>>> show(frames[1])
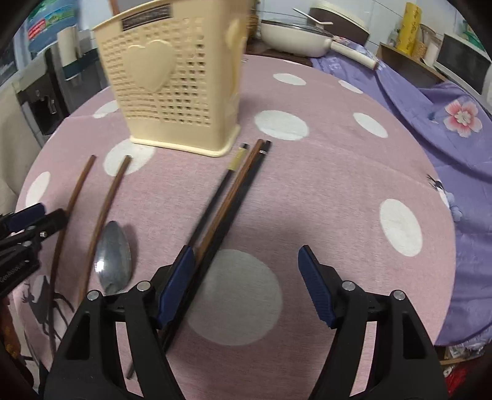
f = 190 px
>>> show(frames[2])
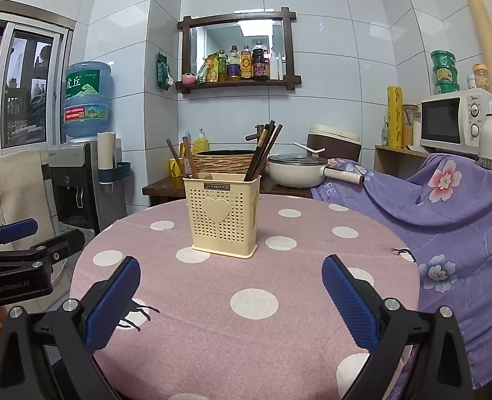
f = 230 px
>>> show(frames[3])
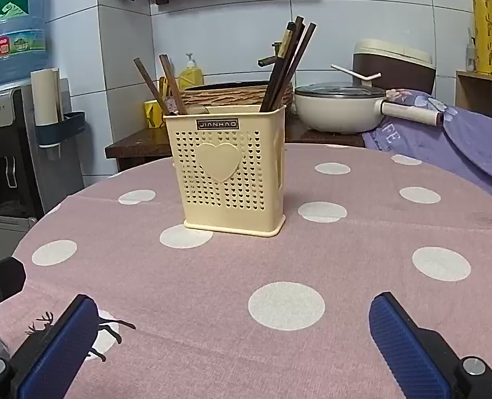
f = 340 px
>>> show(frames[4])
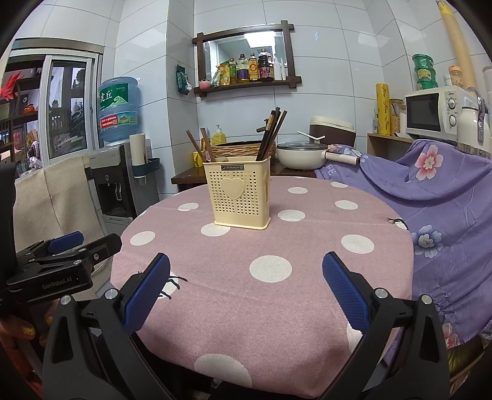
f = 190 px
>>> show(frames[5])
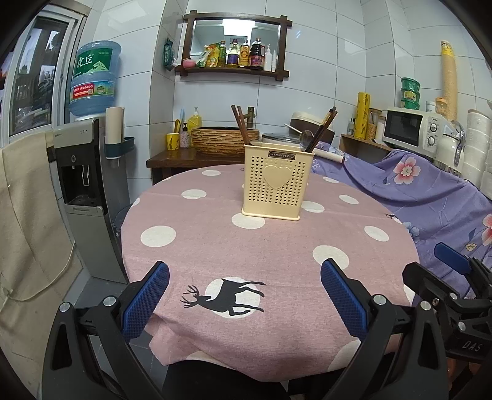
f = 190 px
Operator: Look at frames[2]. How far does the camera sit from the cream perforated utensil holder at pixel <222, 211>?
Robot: ~42.6 centimeters
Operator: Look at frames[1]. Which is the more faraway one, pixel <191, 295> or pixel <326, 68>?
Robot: Pixel <326, 68>
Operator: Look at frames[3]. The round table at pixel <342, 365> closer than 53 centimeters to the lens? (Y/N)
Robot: Y
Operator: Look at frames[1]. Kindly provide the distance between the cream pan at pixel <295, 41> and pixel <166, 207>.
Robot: ~65.4 centimeters
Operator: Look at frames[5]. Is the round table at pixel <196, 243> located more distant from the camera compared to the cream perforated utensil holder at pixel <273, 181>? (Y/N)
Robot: N
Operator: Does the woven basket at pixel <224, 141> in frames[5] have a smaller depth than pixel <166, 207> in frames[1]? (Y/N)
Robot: N
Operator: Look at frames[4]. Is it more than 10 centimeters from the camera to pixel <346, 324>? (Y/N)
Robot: Y
